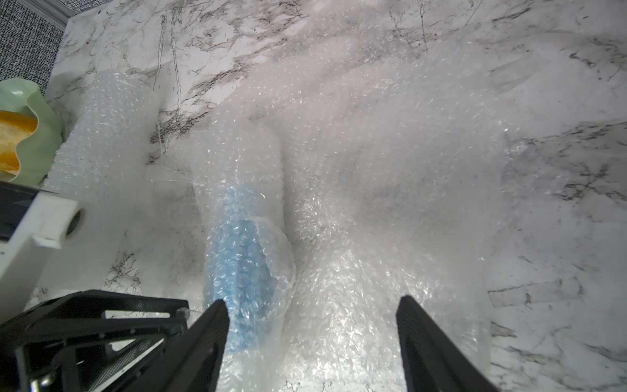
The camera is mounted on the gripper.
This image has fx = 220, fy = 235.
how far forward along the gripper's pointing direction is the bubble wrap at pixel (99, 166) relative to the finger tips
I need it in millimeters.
Approximately 181 mm.
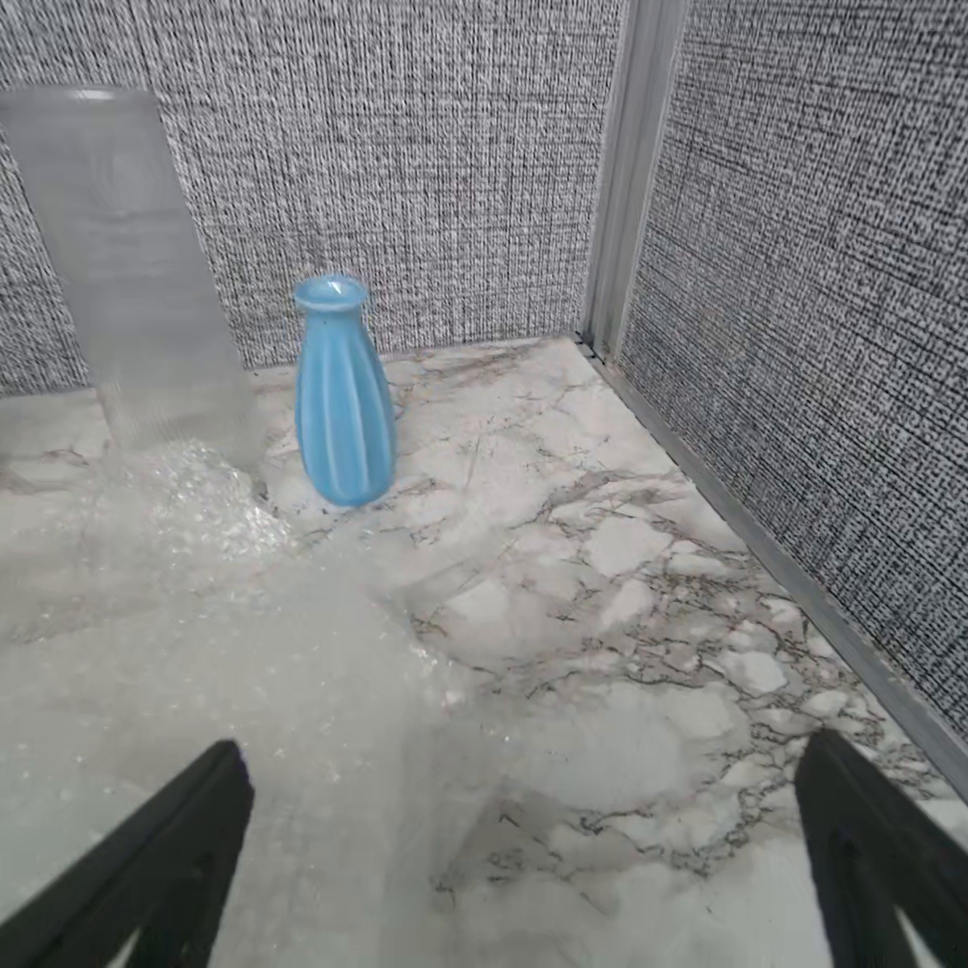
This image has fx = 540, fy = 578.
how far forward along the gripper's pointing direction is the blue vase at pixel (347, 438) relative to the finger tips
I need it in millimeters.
Approximately 226 mm.
